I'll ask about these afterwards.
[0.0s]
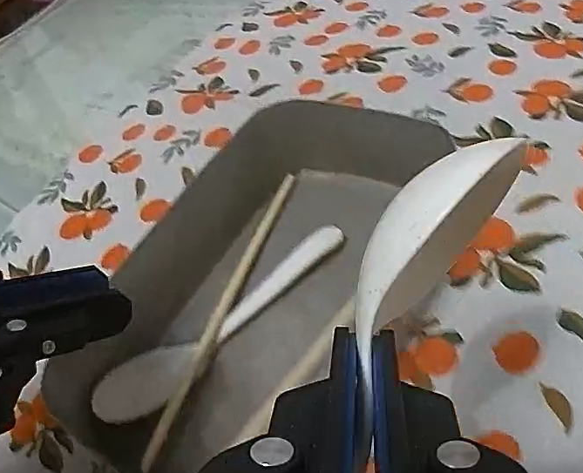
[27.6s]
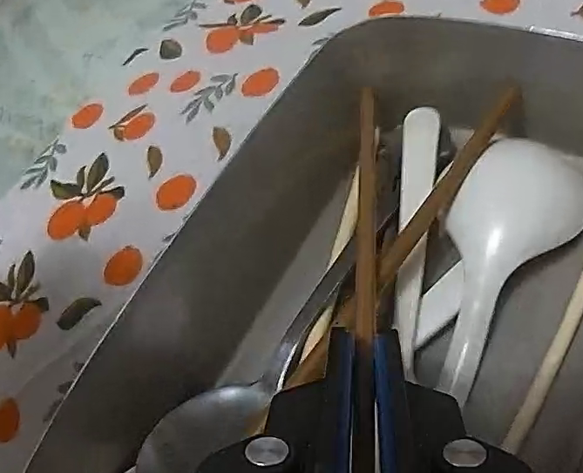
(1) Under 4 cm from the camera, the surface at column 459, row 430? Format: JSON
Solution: {"answer": false}
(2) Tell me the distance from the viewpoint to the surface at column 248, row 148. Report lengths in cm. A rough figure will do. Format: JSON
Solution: {"answer_cm": 16}
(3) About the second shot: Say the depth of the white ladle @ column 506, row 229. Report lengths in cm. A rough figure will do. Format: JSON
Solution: {"answer_cm": 15}
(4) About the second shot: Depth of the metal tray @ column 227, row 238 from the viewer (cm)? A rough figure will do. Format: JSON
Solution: {"answer_cm": 17}
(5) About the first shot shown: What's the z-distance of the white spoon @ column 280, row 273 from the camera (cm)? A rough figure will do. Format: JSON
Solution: {"answer_cm": 27}
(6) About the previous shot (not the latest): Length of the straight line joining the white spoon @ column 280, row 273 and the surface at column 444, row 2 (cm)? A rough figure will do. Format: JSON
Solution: {"answer_cm": 32}
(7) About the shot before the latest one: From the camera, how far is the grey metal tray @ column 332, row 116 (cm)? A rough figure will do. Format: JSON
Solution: {"answer_cm": 29}
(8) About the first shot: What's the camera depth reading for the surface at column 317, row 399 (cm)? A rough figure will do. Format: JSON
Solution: {"answer_cm": 10}
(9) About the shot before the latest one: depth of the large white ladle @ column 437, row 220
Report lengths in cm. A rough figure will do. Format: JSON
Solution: {"answer_cm": 12}
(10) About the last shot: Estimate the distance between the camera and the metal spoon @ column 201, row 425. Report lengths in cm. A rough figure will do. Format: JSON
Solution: {"answer_cm": 16}
